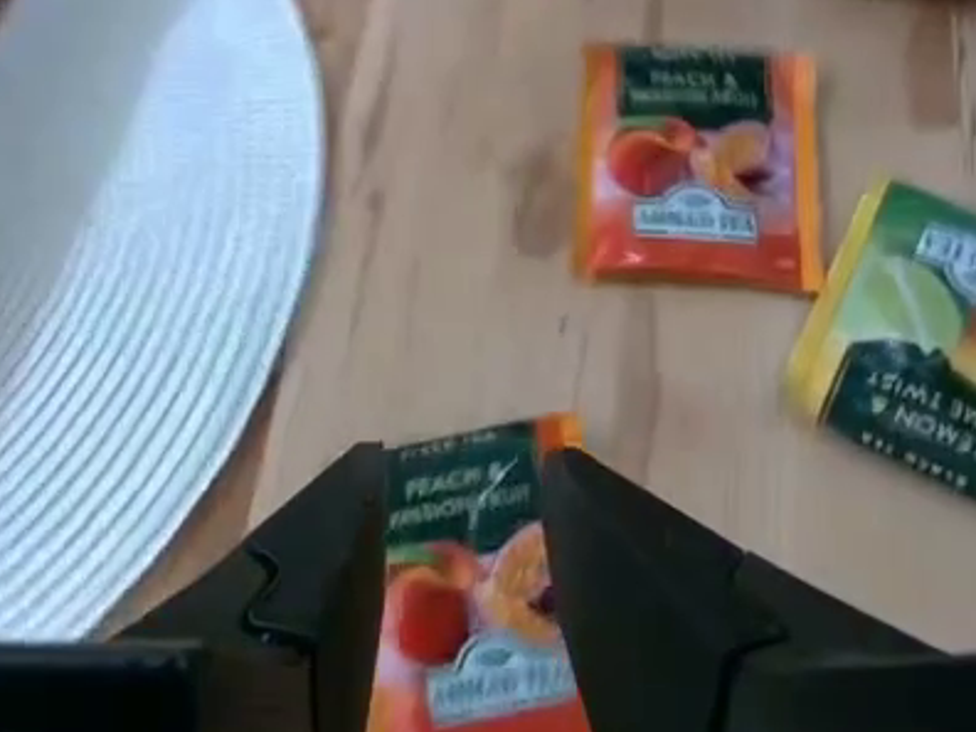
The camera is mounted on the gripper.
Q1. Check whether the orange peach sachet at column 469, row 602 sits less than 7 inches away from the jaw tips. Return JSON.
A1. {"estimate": true}

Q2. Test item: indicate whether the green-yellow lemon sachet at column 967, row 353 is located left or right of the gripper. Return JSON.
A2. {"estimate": "right"}

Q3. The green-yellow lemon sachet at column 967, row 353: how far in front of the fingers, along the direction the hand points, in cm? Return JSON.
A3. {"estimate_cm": 8.3}

